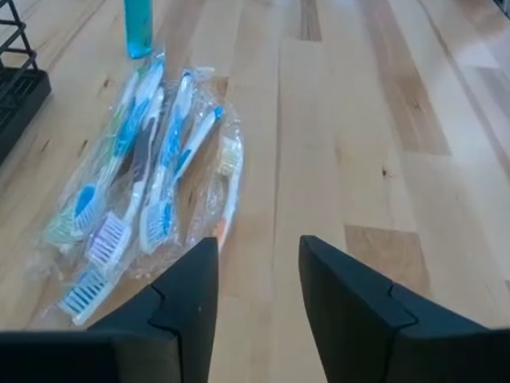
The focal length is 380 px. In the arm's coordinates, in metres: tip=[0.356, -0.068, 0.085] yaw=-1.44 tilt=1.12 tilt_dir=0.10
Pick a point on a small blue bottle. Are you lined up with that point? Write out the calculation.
Small blue bottle: at (141, 1)
Spot straight below the gripper: (238, 356)
Gap right in the image ≈ -0.081 m
Gap up in the image ≈ 0.257 m
Image right, in the arm's axes = (cos(yaw), sin(yaw)) = (cos(-1.44), sin(-1.44)) = (0.130, -0.991)
Image up, in the arm's axes = (-sin(yaw), cos(yaw)) = (0.991, 0.130)
Move = gap right × image right + gap up × image up = -0.081 × (0.130, -0.991) + 0.257 × (0.991, 0.130) = (0.244, 0.114) m
Goal = tip + move = (0.356, -0.068) + (0.244, 0.114) = (0.600, 0.046) m
Length of the move = √(0.244² + 0.114²) = 0.269 m
Lined up (within 0.02 m)? 0.269 ≥ 0.02, so no
